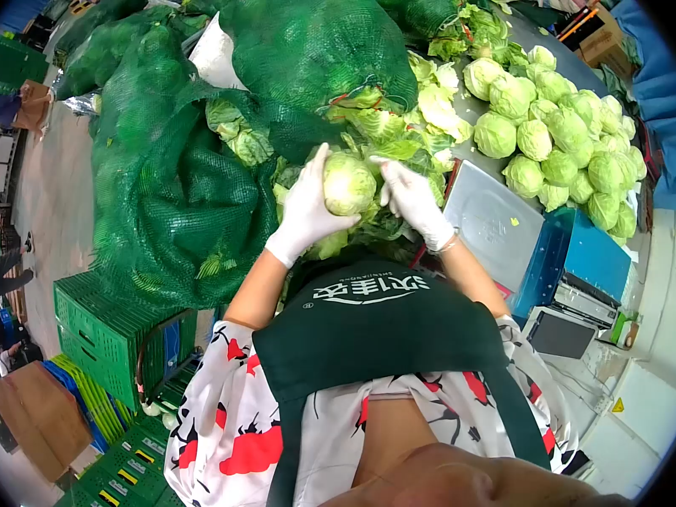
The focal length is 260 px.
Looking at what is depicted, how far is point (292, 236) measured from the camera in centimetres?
37.6

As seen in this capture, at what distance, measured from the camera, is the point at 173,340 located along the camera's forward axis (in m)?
0.984

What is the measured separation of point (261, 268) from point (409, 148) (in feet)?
1.045

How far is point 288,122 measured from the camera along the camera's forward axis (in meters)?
0.435

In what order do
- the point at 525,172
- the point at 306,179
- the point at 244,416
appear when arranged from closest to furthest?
the point at 244,416, the point at 306,179, the point at 525,172

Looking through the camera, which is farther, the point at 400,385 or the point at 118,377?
the point at 118,377

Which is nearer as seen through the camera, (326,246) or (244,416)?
(244,416)

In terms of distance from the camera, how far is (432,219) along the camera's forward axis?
36.5cm

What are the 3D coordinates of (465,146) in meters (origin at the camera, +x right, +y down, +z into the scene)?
(0.360, -0.295, 0.620)

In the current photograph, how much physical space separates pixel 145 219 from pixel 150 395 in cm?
89.8

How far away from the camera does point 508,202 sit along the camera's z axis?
0.525m

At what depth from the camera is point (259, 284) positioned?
1.210ft

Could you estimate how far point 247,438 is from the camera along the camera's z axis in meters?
0.168

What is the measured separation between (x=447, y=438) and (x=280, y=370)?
15.9 cm

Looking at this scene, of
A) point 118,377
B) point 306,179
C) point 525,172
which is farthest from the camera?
point 118,377

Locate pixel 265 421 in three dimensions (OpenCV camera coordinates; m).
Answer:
(-0.061, 0.147, 0.186)

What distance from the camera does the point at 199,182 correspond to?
46.7 cm

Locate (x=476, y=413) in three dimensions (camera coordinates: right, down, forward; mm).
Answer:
(114, 128, 159)

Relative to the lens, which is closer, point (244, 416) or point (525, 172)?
point (244, 416)

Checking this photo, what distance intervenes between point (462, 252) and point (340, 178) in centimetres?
21.6

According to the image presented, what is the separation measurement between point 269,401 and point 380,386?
0.326 ft

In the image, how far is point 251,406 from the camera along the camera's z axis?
0.195 metres

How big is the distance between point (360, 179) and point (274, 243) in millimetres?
162
